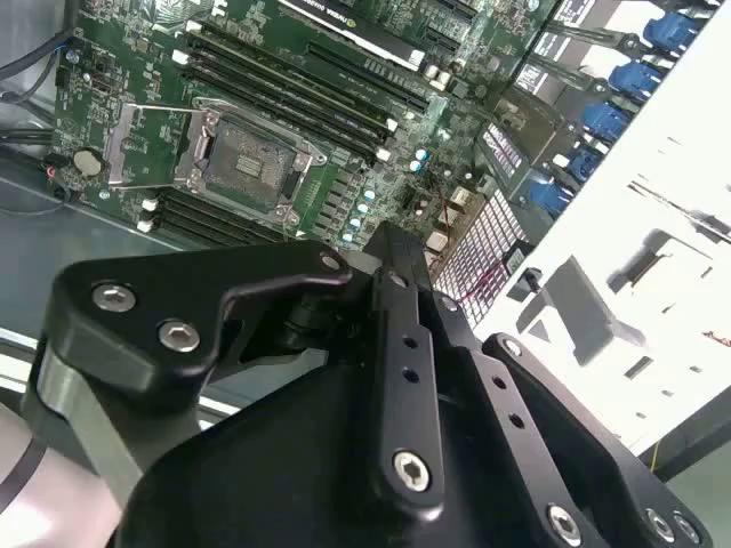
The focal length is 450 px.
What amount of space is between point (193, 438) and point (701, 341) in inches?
20.73

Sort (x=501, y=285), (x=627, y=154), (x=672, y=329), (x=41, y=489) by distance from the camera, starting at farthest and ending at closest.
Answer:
(x=672, y=329), (x=41, y=489), (x=501, y=285), (x=627, y=154)

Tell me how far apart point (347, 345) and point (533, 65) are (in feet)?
0.819

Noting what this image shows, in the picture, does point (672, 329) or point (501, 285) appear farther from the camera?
point (672, 329)

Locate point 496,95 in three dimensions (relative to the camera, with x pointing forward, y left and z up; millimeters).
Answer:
(309, -91, 120)

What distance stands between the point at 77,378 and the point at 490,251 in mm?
244

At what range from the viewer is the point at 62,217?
0.347 metres

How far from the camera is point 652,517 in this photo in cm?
7.8

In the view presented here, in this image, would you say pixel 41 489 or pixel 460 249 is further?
pixel 41 489

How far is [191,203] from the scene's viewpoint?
1.188 feet

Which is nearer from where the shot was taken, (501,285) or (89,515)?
(501,285)

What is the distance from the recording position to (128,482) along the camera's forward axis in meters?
0.063

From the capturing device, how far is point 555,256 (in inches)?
8.15

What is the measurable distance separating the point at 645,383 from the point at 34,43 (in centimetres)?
62.3

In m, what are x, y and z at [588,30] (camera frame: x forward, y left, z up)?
(0.231, -0.116, 0.124)

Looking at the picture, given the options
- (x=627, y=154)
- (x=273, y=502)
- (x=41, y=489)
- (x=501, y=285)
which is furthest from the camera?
(x=41, y=489)

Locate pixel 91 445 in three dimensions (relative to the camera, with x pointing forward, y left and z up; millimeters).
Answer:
(70, 43, -27)

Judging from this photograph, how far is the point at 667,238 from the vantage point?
37.2cm

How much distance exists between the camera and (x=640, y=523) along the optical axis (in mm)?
76

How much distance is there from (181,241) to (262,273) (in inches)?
12.37

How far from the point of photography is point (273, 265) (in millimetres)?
102

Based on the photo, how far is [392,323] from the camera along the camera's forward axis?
0.323 feet

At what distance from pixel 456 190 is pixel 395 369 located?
0.888 ft
